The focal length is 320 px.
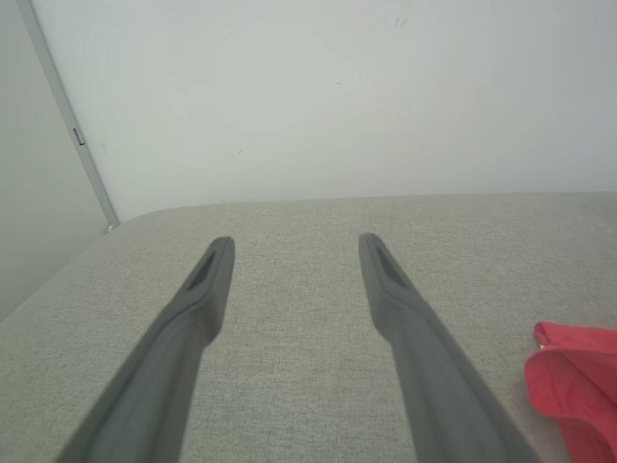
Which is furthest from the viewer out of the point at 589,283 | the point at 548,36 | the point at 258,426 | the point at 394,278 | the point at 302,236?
the point at 548,36

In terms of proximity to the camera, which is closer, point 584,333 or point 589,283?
point 584,333

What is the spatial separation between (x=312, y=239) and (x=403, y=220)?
0.124 meters

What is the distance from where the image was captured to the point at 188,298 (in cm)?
8.0

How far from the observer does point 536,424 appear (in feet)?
0.616

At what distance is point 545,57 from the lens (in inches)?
20.53

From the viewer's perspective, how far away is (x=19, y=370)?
265 mm

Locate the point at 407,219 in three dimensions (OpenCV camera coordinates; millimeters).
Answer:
(131, -16, 414)

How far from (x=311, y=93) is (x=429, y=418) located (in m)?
0.618

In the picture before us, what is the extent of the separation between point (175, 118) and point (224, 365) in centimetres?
57.2

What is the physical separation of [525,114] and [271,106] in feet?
1.595

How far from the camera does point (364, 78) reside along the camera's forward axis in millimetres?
575

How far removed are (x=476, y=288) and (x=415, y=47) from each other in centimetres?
45.6

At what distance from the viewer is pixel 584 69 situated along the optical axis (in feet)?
1.714

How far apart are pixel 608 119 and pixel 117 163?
1024 millimetres

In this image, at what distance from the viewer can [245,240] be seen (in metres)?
0.402

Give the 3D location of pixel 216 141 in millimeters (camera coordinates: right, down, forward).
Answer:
(-196, -194, 669)

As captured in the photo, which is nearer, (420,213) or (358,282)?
(358,282)

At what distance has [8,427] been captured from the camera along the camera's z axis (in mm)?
221

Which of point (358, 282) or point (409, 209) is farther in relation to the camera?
point (409, 209)

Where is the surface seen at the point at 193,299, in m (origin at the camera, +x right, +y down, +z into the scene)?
(-0.029, 0.017, 0.080)

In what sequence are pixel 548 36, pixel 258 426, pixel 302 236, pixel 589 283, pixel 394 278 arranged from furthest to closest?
pixel 548 36 → pixel 302 236 → pixel 589 283 → pixel 258 426 → pixel 394 278

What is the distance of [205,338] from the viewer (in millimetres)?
84
